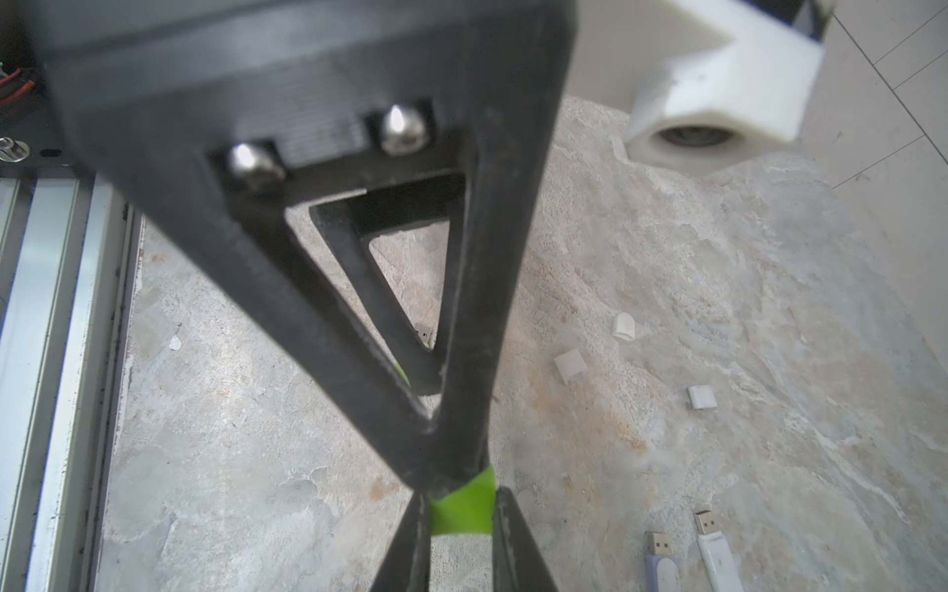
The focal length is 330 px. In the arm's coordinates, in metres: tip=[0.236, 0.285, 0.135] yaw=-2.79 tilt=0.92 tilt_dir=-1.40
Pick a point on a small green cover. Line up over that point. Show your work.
Small green cover: at (462, 506)
Going straight down, the gripper lands at: (462, 502)
Gap right in the image ≈ -0.002 m
Gap up in the image ≈ 0.000 m
Image right, in the arm's axes = (cos(yaw), sin(yaw)) = (cos(-2.79), sin(-2.79)) = (-0.939, -0.344)
Image up, in the arm's axes = (-sin(yaw), cos(yaw)) = (0.344, -0.939)
Move = gap right * image right + gap up * image up = -0.002 * (-0.939, -0.344) + 0.000 * (0.344, -0.939) = (0.002, 0.001) m
Goal = tip + move = (0.236, 0.285) + (0.002, 0.001) = (0.238, 0.286) m
Distance to move = sqrt(0.002^2 + 0.001^2) = 0.002 m
Lined up before the move (within 0.02 m)? 0.002 < 0.02, so yes
